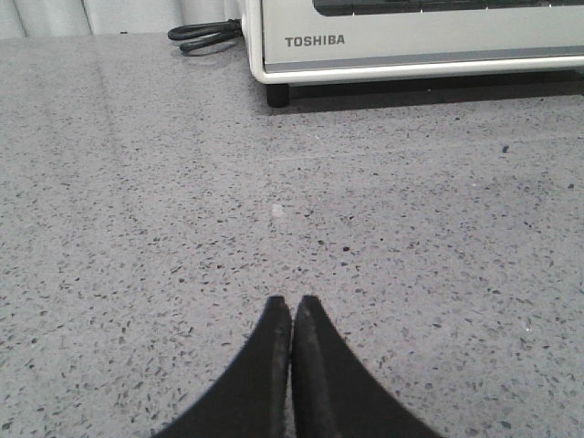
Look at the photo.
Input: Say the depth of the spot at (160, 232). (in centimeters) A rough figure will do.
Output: 22 centimeters.
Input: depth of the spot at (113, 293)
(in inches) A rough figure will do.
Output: 8 inches.
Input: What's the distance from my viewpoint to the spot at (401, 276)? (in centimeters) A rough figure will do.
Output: 19 centimeters.
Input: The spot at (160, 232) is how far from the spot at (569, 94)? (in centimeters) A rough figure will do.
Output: 30 centimeters.
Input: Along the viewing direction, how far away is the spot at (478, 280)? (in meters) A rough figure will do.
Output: 0.19 meters.
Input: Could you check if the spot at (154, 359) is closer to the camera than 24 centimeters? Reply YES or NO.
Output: YES.
